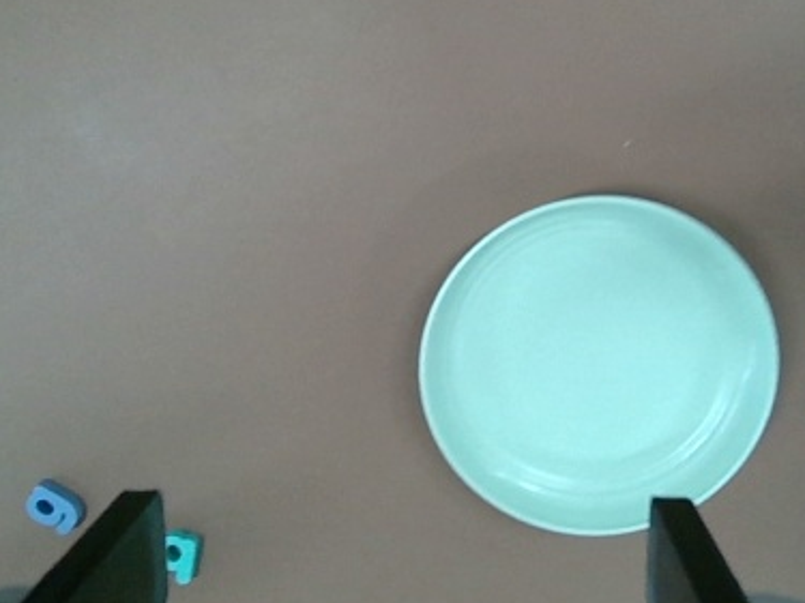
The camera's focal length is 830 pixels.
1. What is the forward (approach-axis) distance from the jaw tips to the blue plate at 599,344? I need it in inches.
12.3
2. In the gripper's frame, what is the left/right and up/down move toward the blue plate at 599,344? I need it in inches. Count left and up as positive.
-3.5, -2.1
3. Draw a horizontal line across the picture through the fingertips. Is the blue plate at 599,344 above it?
yes
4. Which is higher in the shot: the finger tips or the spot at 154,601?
the finger tips
